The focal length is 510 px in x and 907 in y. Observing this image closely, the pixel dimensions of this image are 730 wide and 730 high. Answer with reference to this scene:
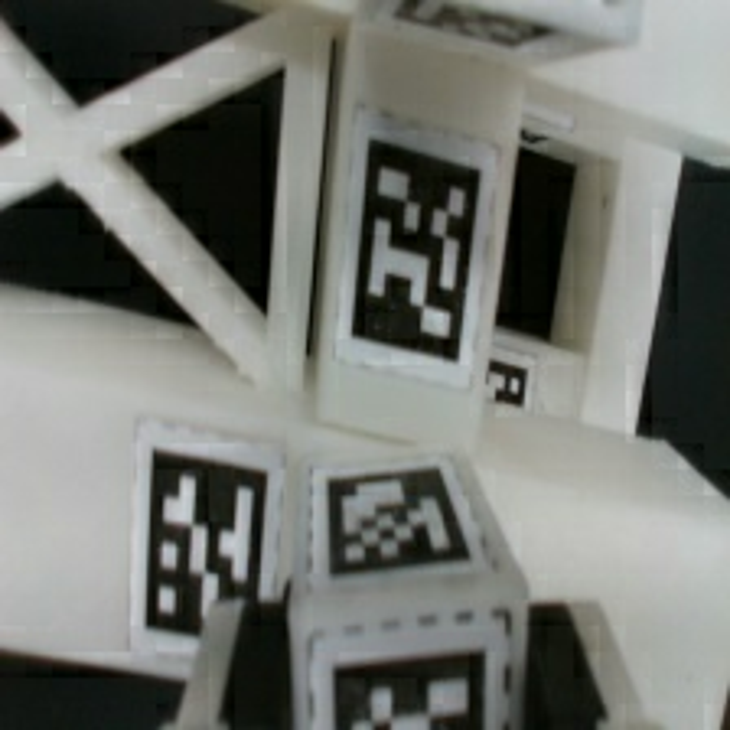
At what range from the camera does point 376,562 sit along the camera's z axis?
0.222 feet

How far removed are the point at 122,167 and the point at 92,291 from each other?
0.10 meters

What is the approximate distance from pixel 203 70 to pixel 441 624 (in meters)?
0.07

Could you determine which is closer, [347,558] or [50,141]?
[347,558]

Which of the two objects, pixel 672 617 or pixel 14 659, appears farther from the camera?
pixel 14 659

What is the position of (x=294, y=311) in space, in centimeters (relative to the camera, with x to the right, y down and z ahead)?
(-1.5, -0.5, 10.3)

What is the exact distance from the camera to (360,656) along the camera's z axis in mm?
63

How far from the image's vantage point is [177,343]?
0.11 m

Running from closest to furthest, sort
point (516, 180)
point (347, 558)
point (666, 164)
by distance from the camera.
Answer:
point (347, 558) → point (666, 164) → point (516, 180)

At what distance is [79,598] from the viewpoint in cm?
9.7

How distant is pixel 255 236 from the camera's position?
0.19m

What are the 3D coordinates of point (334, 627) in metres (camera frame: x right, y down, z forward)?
(-0.004, 0.018, 0.062)

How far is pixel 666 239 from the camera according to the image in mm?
175

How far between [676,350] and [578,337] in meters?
0.05

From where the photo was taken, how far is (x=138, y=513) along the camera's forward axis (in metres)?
0.10

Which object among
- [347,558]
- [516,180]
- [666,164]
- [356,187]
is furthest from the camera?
[516,180]

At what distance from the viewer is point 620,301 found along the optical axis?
177 millimetres

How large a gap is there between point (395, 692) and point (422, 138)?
0.177 feet

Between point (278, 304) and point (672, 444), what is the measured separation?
0.608ft

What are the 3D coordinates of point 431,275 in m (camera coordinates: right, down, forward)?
(0.012, -0.009, 0.096)

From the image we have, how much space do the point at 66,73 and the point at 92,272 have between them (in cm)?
3.8

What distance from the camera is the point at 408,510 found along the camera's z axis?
7.5cm
